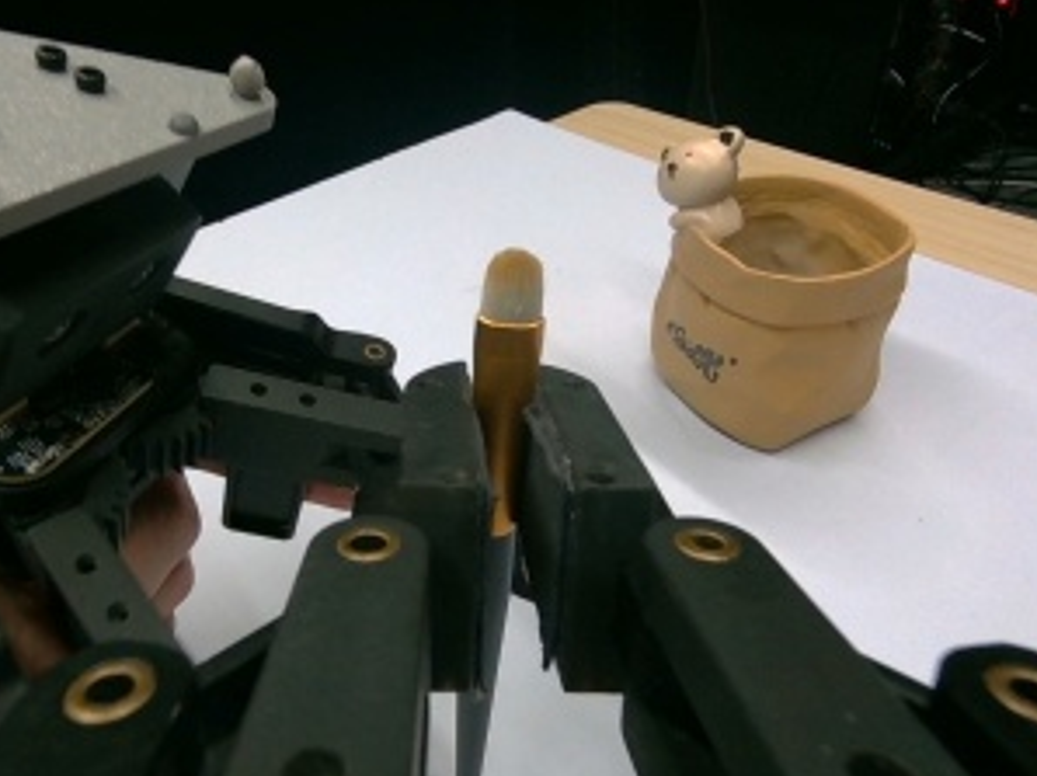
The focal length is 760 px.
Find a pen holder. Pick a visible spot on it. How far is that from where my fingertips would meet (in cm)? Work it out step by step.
Where the fingertips would meet: pixel (489, 440), depth: about 11.2 cm
Pen holder: pixel (781, 290), depth: about 23.5 cm
Forward = object depth - fingertip depth = 23.5 - 11.2 = 12.3 cm
Right of the fingertips: about 10.1 cm
Down from the fingertips: about -3.8 cm
Straight-line distance = sqrt(forward^2 + right^2 + down^2) = sqrt(12.3^2 + 10.1^2 + (-3.8)^2) = 16.4 cm
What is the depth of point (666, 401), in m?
0.308
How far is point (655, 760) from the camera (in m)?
0.073
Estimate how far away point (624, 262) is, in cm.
39.4
